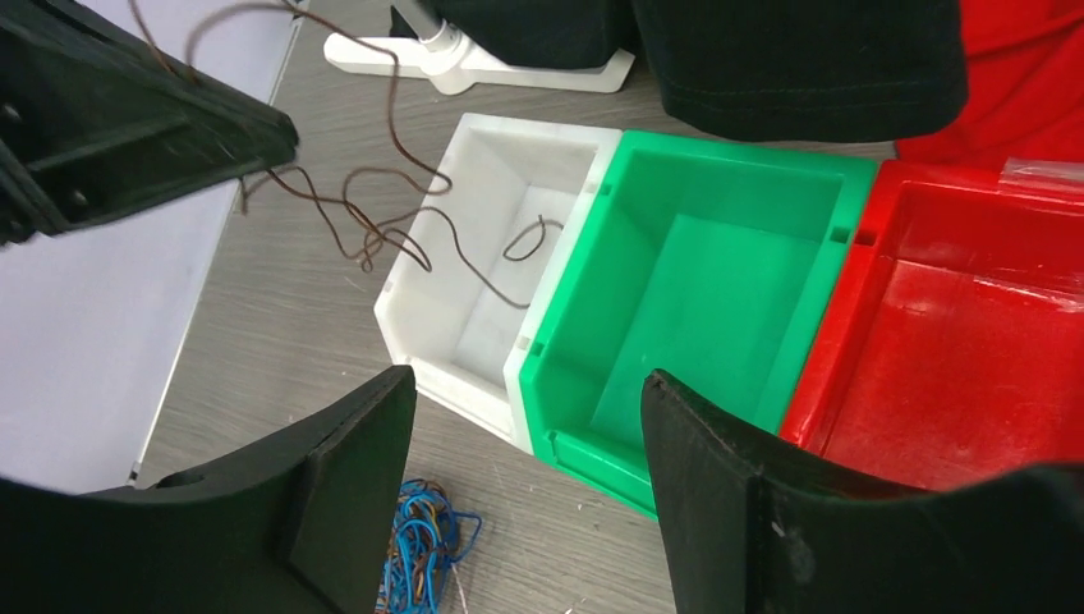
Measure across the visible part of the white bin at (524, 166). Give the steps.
True size: about 18.3 cm
Edges: (446, 406), (526, 120)
Size in pixels = sqrt((526 - 446)^2 + (406 - 120)^2) = 297 px
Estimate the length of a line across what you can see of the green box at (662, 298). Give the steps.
True size: about 11.8 cm
Edges: (569, 262), (806, 356)
Size in pixels = sqrt((806 - 569)^2 + (356 - 262)^2) = 255 px
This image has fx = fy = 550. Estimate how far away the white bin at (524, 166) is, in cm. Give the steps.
Depth = focal length * true size / size in pixels = 550 * 18.3 / 297 = 33.9 cm
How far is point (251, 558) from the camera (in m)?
0.07
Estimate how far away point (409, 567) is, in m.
0.32
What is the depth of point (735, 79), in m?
0.16
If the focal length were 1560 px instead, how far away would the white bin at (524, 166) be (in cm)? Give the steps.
Depth = focal length * true size / size in pixels = 1560 * 18.3 / 297 = 96.1 cm
